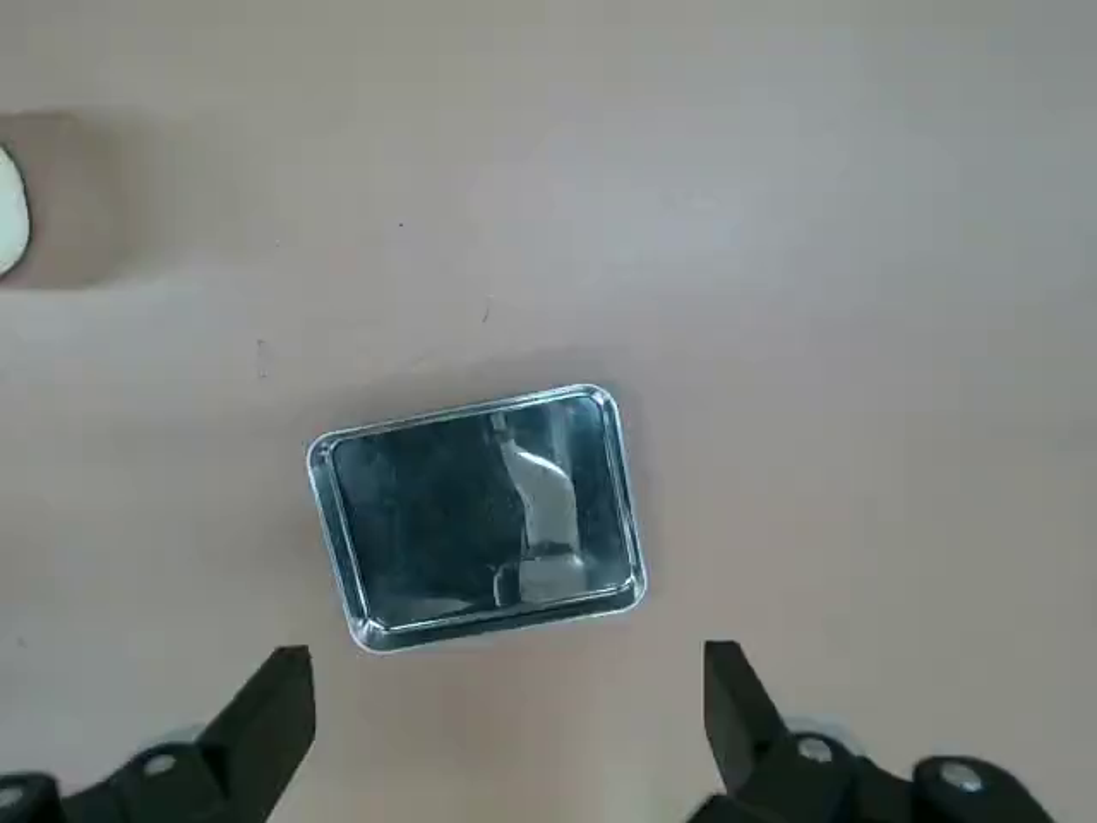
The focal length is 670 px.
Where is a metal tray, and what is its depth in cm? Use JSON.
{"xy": [477, 518], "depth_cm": 58.1}
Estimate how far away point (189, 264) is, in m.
0.548
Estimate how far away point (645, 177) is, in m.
0.535
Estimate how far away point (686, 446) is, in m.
0.573
